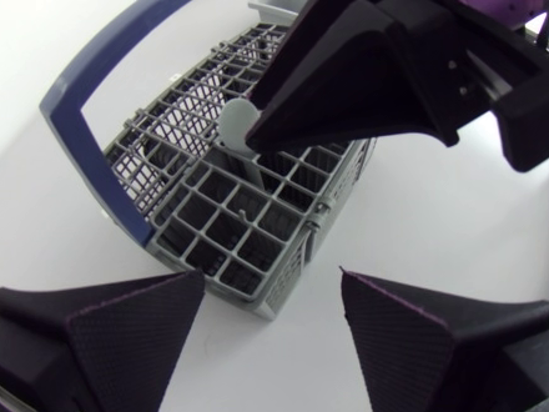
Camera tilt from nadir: 28 deg
